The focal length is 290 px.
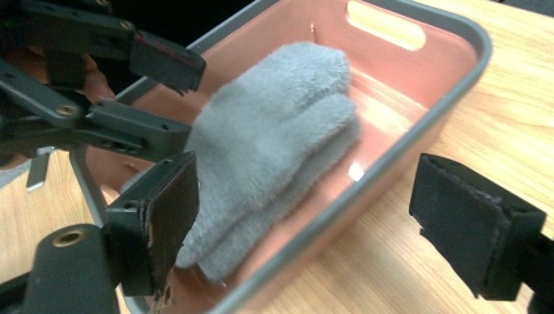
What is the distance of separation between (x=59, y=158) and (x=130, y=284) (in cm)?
34.8

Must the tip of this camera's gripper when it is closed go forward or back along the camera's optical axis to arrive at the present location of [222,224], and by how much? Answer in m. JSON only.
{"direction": "forward", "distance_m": 0.072}

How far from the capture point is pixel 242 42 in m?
0.261

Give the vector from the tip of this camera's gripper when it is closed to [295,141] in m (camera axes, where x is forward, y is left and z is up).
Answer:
(0.091, -0.005, 0.017)

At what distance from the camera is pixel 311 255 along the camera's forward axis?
193mm

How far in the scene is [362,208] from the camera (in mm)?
211

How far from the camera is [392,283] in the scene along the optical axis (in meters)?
0.197

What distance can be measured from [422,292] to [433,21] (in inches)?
7.54

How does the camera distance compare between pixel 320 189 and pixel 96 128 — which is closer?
pixel 96 128

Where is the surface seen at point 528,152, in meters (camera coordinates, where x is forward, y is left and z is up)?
(0.223, -0.199, 0.003)

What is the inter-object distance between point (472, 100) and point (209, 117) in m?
0.235

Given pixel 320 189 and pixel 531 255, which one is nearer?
pixel 531 255

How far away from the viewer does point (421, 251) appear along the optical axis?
203 millimetres

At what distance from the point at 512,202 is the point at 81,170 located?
0.227 m

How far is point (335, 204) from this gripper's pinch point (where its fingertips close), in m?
0.041

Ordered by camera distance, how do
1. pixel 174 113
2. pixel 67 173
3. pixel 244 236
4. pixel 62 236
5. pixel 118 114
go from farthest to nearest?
pixel 67 173
pixel 174 113
pixel 244 236
pixel 118 114
pixel 62 236

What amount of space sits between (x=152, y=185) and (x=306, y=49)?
21.6cm

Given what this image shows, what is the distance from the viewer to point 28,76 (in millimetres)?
112

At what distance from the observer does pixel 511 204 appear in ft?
0.209

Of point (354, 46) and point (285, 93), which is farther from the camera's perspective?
point (354, 46)

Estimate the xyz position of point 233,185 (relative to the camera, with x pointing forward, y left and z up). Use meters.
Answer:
(0.191, 0.029, -0.019)

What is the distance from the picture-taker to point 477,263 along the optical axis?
0.228ft

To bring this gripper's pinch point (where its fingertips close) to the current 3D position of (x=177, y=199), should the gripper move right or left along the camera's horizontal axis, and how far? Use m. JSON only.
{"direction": "left", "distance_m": 0.036}

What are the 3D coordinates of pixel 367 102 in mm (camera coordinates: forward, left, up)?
(278, -89, 53)

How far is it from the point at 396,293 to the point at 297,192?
0.315 ft

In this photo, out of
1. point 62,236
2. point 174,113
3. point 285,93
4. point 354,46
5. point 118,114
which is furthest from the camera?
point 354,46

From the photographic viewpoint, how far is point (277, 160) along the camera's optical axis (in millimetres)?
198
